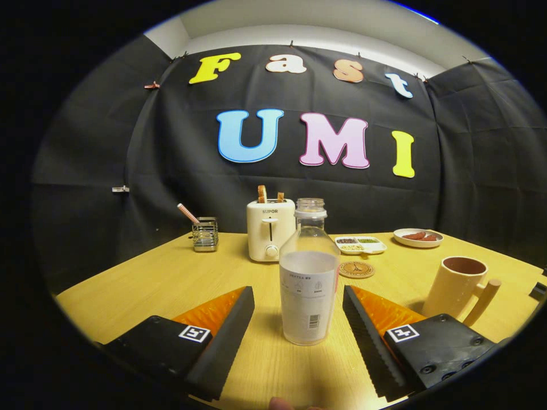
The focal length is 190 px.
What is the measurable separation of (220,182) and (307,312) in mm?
704

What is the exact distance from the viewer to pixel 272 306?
0.268 meters

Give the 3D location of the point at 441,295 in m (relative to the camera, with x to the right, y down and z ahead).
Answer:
(0.213, 0.136, 0.138)

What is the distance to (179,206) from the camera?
0.448m

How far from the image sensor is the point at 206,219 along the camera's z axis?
563 millimetres

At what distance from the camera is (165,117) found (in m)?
0.740

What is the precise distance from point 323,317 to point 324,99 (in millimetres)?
969

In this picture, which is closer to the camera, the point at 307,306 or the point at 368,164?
the point at 307,306

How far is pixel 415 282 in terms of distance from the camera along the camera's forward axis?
0.276 m

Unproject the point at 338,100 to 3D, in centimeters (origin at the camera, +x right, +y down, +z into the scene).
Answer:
(30.1, -61.4, 76.3)

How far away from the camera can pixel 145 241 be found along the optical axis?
29.86 inches

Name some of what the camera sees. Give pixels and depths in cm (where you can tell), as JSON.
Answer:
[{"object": "bottle", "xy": [308, 279], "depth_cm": 14.9}, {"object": "table", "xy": [161, 279], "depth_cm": 33.7}, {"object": "cup", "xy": [456, 286]}, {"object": "toaster", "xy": [269, 229], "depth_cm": 42.8}, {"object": "coaster", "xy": [356, 269], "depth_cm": 37.5}]

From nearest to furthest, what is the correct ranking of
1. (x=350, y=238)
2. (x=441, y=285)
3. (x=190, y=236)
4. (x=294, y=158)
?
(x=441, y=285) < (x=350, y=238) < (x=190, y=236) < (x=294, y=158)

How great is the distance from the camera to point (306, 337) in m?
0.161

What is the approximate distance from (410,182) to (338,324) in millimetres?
934

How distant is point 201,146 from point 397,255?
0.884 m

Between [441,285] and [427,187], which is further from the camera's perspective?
[427,187]

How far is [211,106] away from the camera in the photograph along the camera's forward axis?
29.54 inches
